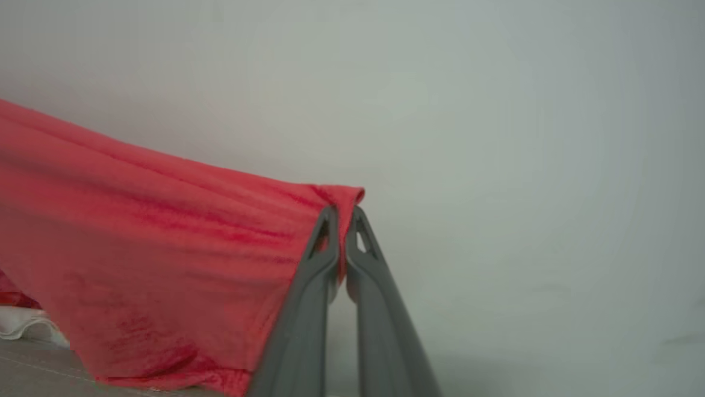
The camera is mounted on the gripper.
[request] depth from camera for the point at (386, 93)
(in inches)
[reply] 7.4 in
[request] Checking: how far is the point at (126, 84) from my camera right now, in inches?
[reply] 7.2 in
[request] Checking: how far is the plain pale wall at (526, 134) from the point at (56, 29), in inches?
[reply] 12.8 in
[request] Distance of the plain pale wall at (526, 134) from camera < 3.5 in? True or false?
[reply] false
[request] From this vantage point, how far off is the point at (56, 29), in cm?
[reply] 17.6 cm
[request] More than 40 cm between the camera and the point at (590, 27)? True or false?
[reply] false
